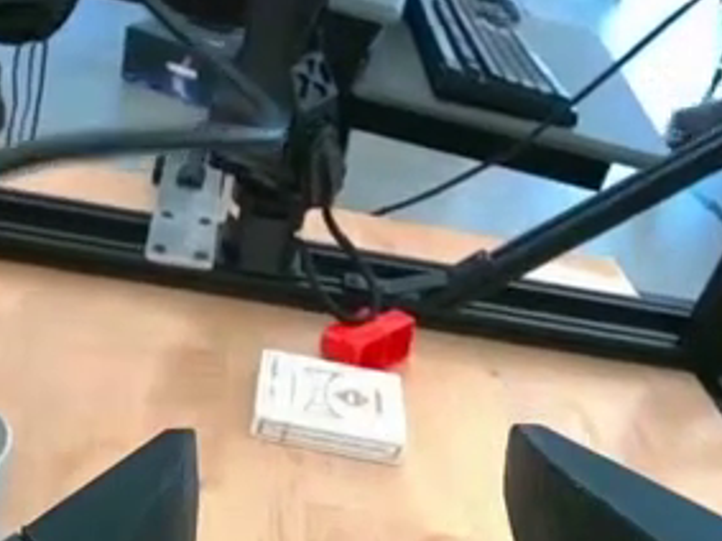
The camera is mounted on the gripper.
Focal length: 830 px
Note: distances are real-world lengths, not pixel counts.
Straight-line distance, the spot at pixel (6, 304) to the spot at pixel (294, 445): 8.4 inches.
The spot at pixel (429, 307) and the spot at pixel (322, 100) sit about 7.0 inches from each other.
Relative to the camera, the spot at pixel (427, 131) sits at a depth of 35.4 inches.
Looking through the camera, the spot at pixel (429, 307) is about 24.5 inches away.
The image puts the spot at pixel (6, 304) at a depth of 20.5 inches.
